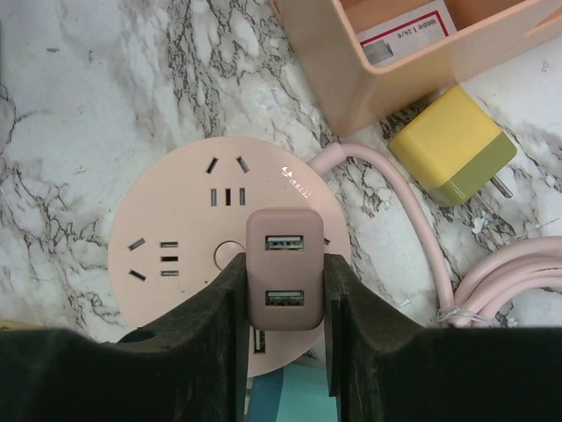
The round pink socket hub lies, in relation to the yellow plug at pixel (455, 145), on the left side of it in the image.
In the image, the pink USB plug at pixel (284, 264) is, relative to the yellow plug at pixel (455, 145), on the left.
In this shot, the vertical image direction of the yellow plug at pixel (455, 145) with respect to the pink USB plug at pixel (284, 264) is up.
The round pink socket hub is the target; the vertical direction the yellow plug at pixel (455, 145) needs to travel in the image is down.
